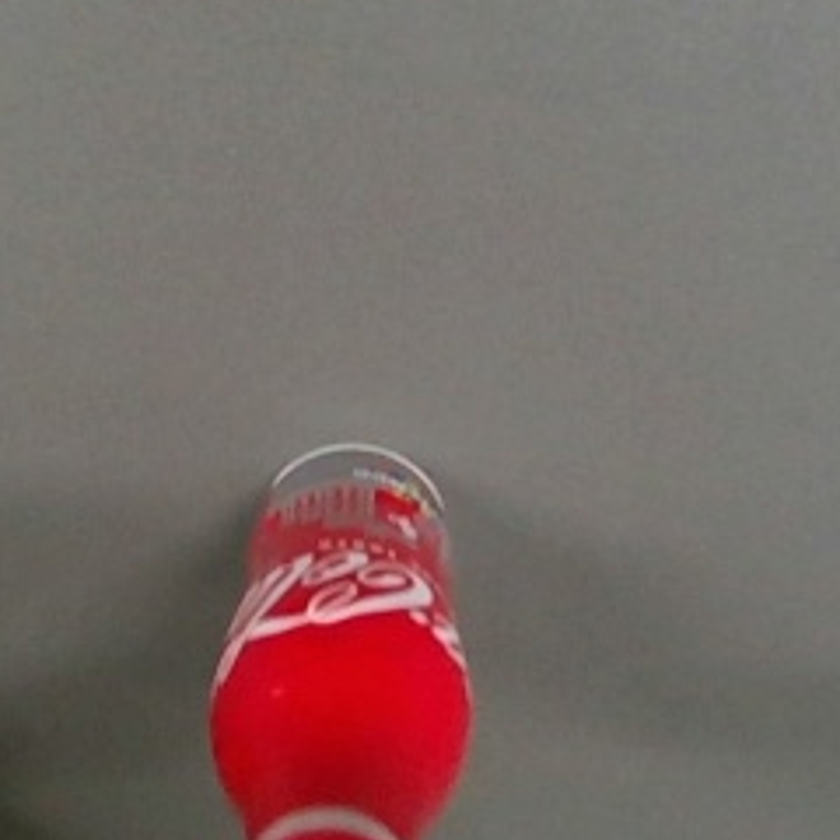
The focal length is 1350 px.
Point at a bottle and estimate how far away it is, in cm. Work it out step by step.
Location: (337, 740)
Edges: (214, 758), (469, 733)
Apparent size = √((469 - 214)² + (758 - 733)²) = 256 px
Actual size ≈ 4.9 cm
Distance from the camera = focal length × actual size / apparent size = 1350 × 4.9 / 256 = 25.8 cm
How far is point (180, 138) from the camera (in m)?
0.34
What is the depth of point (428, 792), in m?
0.24
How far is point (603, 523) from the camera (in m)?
0.37
